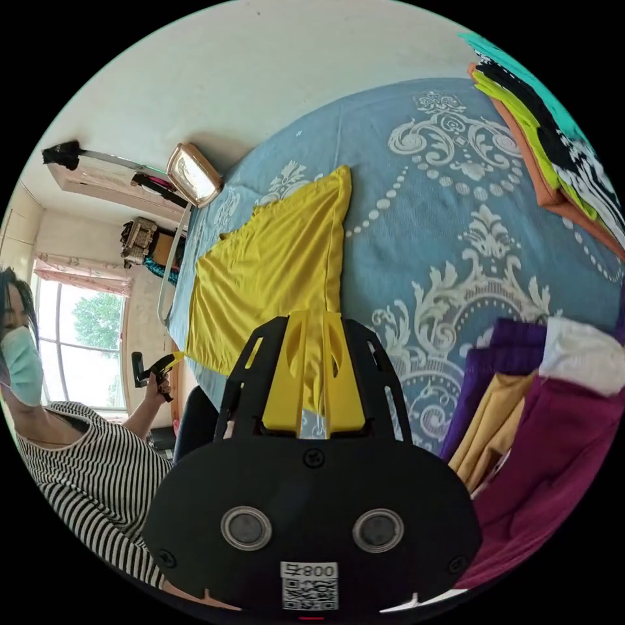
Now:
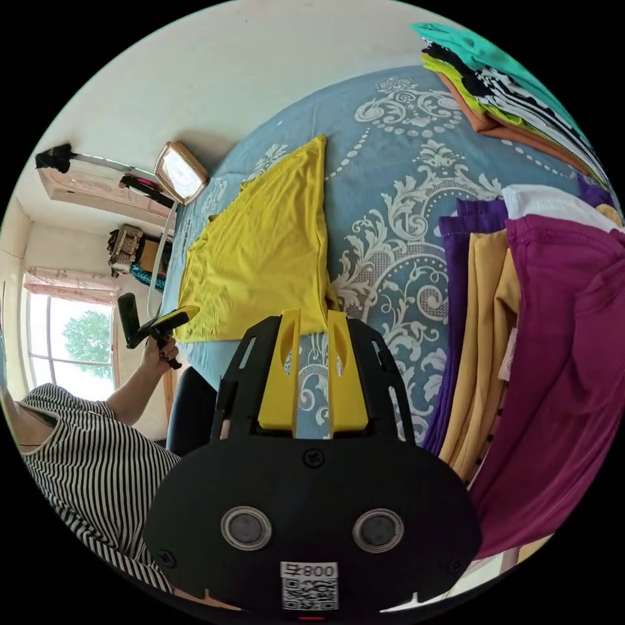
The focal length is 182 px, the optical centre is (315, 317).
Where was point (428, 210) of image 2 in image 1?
[461, 321]
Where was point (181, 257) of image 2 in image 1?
[192, 266]
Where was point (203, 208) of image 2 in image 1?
[215, 219]
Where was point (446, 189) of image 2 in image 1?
[490, 295]
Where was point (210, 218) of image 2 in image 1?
[221, 236]
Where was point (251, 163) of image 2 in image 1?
[266, 181]
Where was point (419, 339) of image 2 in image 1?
hidden
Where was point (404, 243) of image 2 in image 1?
[425, 355]
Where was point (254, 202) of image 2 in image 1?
[265, 236]
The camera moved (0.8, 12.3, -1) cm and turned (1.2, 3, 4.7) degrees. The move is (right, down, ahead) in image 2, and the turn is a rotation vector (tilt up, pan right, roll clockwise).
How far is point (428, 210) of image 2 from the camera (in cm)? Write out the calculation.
Match in image 1: (461, 321)
Lens distortion: too large to triangulate
Depth by eye ≈ 17.4 cm
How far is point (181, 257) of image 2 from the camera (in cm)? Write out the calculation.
Match in image 1: (192, 266)
Lens distortion: too large to triangulate
Depth by eye ≈ 78.1 cm
